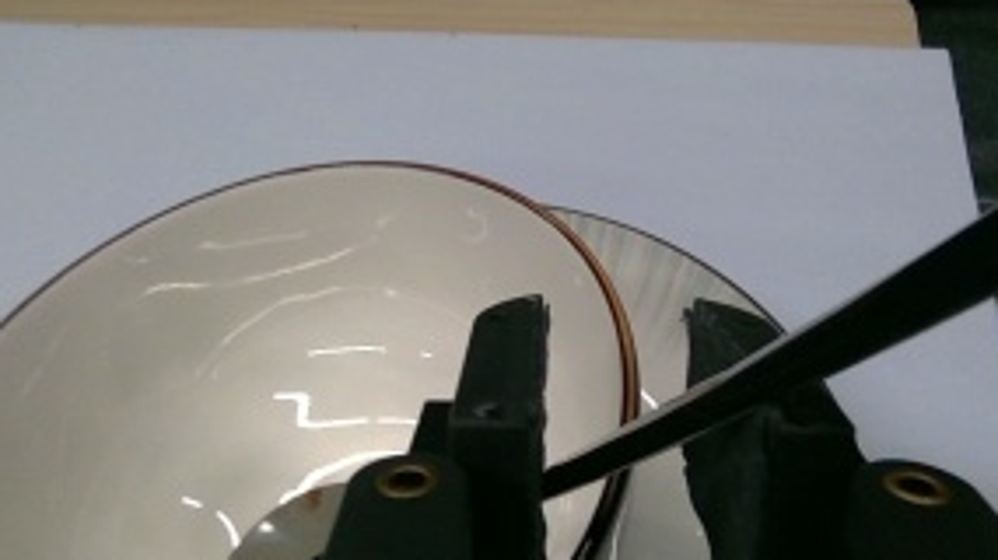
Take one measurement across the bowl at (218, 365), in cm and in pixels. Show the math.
Actual size ≈ 6.7 cm
Edge pixels: (126, 232), (254, 524)
Size in pixels = √((254 − 126)² + (524 − 232)²) = 319 px
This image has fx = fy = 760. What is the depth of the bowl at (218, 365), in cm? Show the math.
Distance = focal length × actual size ÷ size in pixels = 760 × 6.7 ÷ 319 = 16.0 cm
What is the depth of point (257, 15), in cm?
40.6
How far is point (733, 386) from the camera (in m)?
0.067
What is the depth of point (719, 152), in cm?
25.4
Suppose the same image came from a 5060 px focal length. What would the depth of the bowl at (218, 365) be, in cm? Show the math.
Distance = focal length × actual size ÷ size in pixels = 5060 × 6.7 ÷ 319 = 106.3 cm
